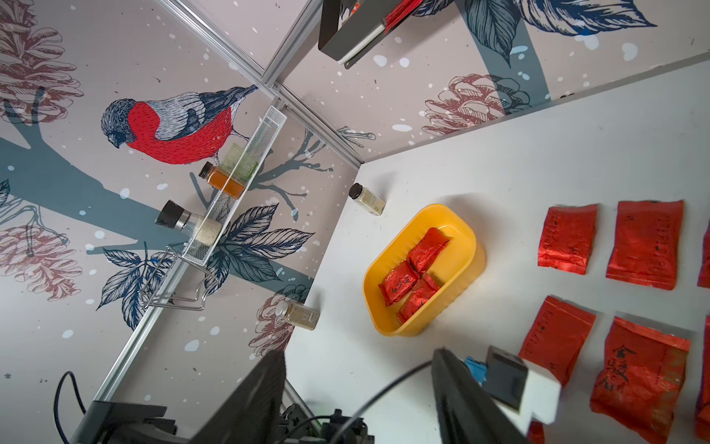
Is the red foil tea bag located at x=570, y=222 leftwards compared to the claw?
A) No
B) Yes
A
Would a 12 centimeters advance of the TCP along its approach vector fall short of the red foil tea bag located at x=570, y=222?
A) Yes
B) No
A
